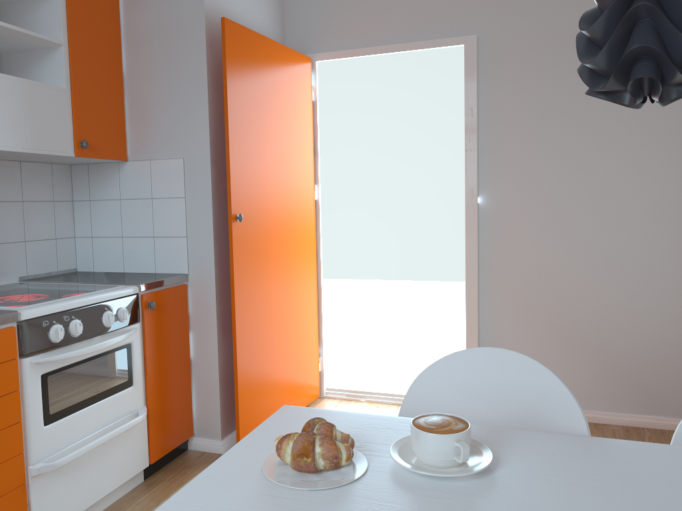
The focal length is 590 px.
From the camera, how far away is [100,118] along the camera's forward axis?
2699 mm

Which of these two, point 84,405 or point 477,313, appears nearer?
point 84,405

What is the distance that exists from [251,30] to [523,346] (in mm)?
2166

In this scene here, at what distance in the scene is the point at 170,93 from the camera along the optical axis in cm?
278

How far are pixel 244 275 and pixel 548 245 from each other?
5.25 ft

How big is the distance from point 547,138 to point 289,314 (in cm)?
165

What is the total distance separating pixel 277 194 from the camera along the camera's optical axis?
10.1 feet

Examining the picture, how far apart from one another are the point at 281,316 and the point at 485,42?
1.82m

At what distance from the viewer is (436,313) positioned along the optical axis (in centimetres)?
1190

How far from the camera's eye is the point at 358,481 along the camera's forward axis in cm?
88

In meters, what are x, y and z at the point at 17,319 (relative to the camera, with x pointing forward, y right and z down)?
(1.90, -0.98, 0.23)

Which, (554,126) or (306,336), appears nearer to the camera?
(554,126)

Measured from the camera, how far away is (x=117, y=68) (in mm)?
2810

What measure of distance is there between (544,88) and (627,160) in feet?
1.81

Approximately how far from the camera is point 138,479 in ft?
8.30

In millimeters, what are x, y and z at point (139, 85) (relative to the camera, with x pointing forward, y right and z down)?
(2834, -882, -785)

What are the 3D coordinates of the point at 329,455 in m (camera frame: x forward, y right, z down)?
(0.89, 0.01, 0.31)

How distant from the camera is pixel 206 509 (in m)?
0.81

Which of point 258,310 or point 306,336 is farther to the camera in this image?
point 306,336

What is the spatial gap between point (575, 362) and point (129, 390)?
7.35 ft

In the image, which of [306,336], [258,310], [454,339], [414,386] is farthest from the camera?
[454,339]

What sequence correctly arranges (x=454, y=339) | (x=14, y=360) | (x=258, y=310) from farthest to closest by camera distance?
(x=454, y=339), (x=258, y=310), (x=14, y=360)

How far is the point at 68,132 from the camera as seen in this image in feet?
8.31
